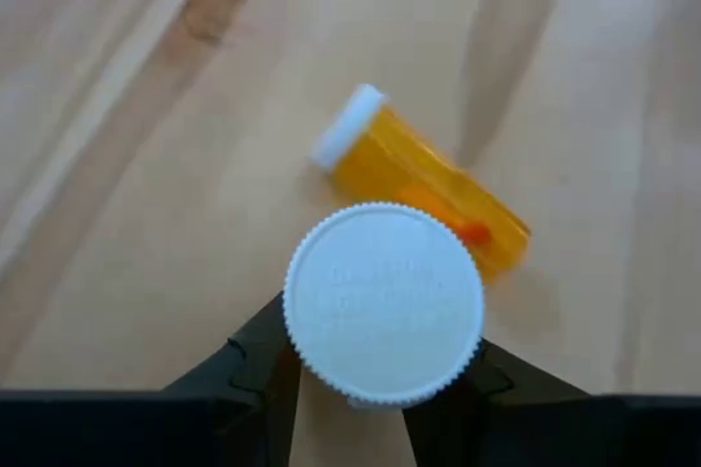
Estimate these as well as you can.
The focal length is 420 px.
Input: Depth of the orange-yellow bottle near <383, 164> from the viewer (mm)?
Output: That's 117 millimeters.
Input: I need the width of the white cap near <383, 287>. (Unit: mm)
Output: Somewhere near 28 millimeters.
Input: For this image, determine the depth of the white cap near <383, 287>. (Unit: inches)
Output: It's roughly 2.4 inches from the lens.
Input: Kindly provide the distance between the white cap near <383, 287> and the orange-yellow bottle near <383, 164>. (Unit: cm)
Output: 6.4 centimeters
